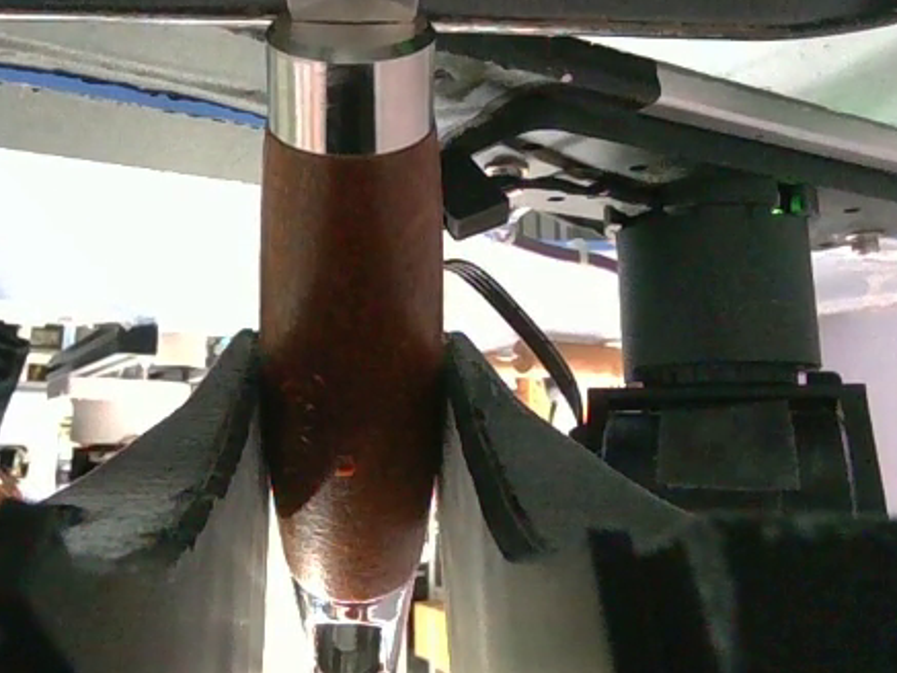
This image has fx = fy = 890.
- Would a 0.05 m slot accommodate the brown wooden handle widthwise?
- yes
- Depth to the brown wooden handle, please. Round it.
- 0.11 m
